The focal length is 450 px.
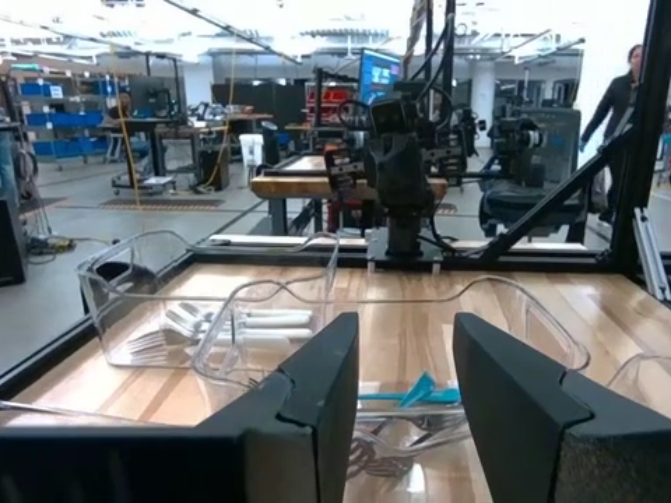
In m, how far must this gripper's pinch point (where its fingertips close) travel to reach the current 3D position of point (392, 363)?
0.382

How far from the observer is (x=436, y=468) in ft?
1.084

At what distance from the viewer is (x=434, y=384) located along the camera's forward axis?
0.429 metres

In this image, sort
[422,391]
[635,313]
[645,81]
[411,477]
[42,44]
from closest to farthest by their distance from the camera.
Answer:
[411,477], [422,391], [635,313], [645,81], [42,44]

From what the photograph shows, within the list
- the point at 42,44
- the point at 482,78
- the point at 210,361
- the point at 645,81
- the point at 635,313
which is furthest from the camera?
the point at 42,44

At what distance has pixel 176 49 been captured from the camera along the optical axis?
5.203 meters

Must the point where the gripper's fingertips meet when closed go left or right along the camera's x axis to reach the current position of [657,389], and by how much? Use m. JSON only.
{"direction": "right", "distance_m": 0.294}

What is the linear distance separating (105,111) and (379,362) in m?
6.079

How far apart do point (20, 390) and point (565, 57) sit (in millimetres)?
5327

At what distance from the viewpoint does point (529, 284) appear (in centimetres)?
68.1

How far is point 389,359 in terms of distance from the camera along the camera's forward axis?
19.09 inches

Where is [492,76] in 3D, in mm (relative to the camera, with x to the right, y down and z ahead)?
(1641, -1826, 4593)

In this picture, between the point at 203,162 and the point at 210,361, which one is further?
the point at 203,162

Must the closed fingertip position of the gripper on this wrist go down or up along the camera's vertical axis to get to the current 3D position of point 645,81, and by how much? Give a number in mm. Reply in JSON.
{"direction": "up", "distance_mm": 271}

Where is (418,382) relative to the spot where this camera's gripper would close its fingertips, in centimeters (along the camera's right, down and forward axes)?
(6.2, 10.5, 31.9)

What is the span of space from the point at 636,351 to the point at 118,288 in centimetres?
62.6

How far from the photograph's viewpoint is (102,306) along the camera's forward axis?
0.530m

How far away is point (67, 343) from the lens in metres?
0.510

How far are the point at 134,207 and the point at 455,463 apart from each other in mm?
5185

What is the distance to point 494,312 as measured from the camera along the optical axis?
588mm

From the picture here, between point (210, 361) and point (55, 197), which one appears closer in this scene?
point (210, 361)

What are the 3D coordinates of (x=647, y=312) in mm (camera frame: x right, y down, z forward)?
(422, 82, 575)

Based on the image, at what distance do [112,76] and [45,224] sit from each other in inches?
84.98

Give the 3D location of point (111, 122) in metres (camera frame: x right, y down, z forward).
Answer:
(-2.628, -1.523, 5.531)

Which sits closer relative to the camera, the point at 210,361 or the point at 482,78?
the point at 210,361

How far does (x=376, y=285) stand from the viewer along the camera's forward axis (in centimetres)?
69.5

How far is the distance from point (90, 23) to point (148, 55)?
0.673 m
